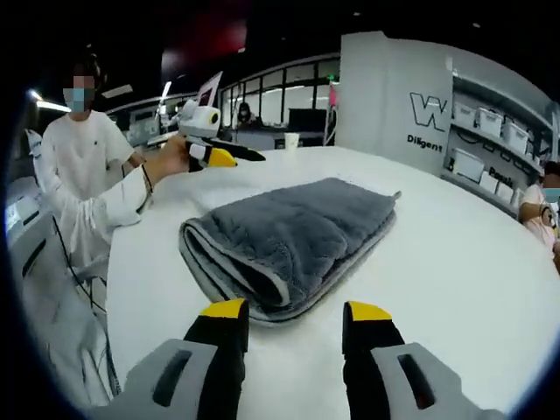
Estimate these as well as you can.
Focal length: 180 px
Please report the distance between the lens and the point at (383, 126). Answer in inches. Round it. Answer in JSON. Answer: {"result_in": 85}
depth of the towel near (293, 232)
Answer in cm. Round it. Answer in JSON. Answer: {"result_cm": 17}
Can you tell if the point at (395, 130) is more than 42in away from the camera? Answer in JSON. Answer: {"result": true}
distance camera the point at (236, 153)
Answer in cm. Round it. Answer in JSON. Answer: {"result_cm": 38}
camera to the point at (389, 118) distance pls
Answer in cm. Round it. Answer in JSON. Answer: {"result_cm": 206}
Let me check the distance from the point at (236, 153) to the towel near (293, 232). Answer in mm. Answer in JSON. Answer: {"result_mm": 282}
